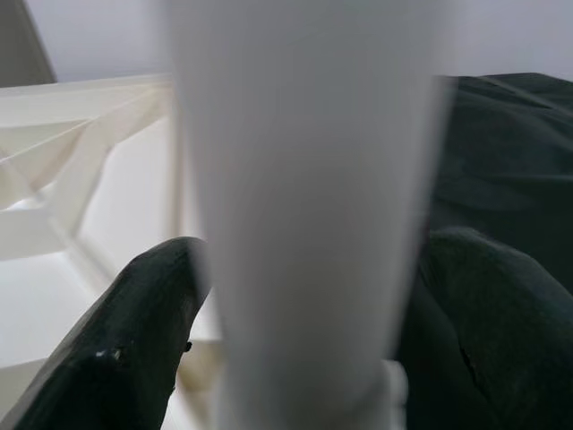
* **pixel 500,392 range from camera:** 0.07 meters
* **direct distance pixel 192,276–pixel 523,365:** 0.07 meters
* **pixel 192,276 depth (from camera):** 0.08 meters
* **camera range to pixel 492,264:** 0.07 meters
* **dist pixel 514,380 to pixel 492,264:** 0.02 meters
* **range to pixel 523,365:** 0.06 meters
